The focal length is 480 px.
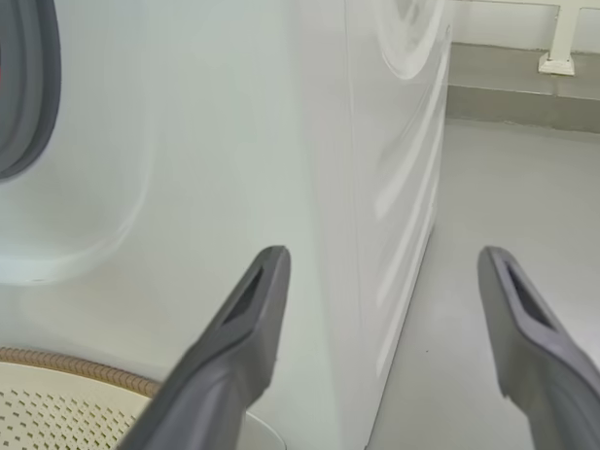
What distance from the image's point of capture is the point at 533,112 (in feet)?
2.733

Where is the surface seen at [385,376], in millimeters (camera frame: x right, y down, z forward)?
(88, 155, 494)

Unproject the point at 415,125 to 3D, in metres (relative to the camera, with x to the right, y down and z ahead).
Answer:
(0.099, -0.085, 0.394)

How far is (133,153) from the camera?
0.847ft

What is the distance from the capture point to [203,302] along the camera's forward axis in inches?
11.70

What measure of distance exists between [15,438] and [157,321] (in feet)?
0.886

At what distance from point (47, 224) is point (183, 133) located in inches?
7.04

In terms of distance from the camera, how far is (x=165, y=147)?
0.727 ft

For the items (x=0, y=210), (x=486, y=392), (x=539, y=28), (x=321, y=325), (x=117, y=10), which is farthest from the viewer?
(x=539, y=28)

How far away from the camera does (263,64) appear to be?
173 millimetres

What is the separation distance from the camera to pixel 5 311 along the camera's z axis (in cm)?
41.7

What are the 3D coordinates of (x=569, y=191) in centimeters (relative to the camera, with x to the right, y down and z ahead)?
(43.5, -5.1, 71.7)

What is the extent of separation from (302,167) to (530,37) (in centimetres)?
90.4

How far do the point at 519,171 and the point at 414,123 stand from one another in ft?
1.549

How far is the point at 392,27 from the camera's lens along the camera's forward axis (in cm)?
26.2

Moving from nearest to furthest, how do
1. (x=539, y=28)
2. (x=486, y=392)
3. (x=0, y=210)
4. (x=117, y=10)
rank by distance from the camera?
(x=117, y=10) → (x=0, y=210) → (x=486, y=392) → (x=539, y=28)

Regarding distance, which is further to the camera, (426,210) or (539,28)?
(539,28)

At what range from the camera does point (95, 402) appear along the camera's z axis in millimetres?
435

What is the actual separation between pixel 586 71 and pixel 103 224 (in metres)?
0.931

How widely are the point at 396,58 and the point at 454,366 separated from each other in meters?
0.372

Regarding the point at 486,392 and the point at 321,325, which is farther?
the point at 486,392

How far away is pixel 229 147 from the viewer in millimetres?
206

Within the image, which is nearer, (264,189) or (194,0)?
(194,0)
